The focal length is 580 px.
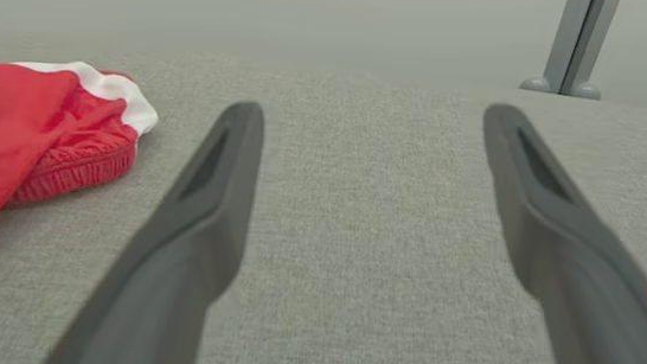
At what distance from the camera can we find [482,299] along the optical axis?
26.5cm

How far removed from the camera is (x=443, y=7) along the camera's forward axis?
0.701 meters

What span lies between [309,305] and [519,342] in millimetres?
89

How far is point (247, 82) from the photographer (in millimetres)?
416

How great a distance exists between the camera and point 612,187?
33.7 centimetres

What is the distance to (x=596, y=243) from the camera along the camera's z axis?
7.2 centimetres

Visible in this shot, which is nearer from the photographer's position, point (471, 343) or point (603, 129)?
point (471, 343)

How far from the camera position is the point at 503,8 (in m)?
0.691

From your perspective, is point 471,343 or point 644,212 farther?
point 644,212

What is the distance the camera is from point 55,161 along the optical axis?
11.13 inches

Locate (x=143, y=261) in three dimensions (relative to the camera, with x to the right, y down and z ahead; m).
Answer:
(-0.022, 0.010, 0.079)

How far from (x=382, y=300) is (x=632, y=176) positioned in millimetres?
196

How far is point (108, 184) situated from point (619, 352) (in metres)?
0.284

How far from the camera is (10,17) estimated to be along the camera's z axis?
78.3 centimetres

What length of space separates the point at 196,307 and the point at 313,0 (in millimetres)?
680

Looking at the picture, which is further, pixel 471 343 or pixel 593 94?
pixel 593 94

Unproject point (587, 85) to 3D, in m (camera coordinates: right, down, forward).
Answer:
(0.354, -0.126, 0.744)

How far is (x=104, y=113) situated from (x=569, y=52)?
60.9 cm

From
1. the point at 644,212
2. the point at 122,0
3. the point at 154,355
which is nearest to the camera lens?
the point at 154,355

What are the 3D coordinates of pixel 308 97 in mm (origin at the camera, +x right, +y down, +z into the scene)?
(-10, -58, 404)

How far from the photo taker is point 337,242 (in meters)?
0.289

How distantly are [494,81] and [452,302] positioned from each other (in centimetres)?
54.8

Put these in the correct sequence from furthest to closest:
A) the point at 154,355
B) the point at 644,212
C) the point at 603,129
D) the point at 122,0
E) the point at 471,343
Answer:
the point at 122,0 → the point at 603,129 → the point at 644,212 → the point at 471,343 → the point at 154,355
